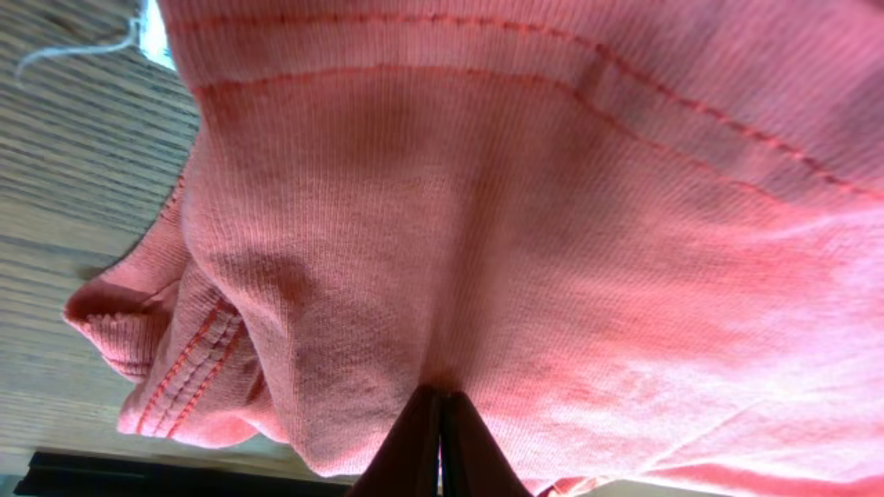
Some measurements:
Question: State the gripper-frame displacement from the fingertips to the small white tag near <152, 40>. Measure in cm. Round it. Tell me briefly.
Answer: About 4 cm left, 7 cm up and 0 cm forward.

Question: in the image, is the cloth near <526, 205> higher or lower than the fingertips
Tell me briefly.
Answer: In the image, the cloth near <526, 205> appears higher than the fingertips.

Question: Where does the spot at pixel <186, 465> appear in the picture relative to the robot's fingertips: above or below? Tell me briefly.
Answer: The spot at pixel <186, 465> appears below the robot's fingertips in the picture.

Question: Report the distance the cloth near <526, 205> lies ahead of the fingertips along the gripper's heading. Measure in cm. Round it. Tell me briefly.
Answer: 1 cm more.

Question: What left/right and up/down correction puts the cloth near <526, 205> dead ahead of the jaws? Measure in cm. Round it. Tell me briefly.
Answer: Slide 2 cm right and 4 cm up.

